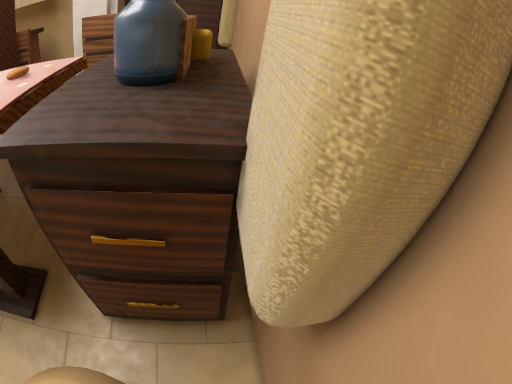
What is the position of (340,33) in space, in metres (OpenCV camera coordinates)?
(0.052, -0.097, 0.128)

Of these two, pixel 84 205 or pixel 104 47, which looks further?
pixel 104 47

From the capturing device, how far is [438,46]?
97 millimetres

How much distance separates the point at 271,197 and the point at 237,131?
213 mm

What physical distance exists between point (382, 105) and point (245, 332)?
102.2cm

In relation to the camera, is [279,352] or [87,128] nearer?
[87,128]

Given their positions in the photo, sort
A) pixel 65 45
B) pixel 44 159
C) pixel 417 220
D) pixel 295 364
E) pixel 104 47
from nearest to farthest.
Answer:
pixel 417 220 → pixel 44 159 → pixel 295 364 → pixel 104 47 → pixel 65 45

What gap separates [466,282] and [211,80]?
700 mm

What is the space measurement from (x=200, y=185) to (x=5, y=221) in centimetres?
155.9

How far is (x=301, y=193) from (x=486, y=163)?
0.531 feet

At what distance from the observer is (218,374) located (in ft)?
2.535

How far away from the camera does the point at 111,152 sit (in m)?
0.365

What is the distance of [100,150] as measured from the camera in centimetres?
35.8

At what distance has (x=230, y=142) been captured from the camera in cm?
40.2

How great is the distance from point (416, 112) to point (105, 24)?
2.012m

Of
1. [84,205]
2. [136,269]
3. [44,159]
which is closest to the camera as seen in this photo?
[44,159]

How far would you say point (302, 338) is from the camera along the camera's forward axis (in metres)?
0.483

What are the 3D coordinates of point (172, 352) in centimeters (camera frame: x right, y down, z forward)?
(-32.3, 62.1, 80.4)

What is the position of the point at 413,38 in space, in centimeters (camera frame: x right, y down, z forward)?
(8.4, -8.2, 9.9)

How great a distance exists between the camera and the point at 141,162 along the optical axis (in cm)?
41.1

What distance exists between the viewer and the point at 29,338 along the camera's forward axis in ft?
2.083

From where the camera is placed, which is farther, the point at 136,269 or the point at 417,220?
the point at 136,269

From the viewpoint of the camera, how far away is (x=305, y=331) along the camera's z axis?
18.59 inches
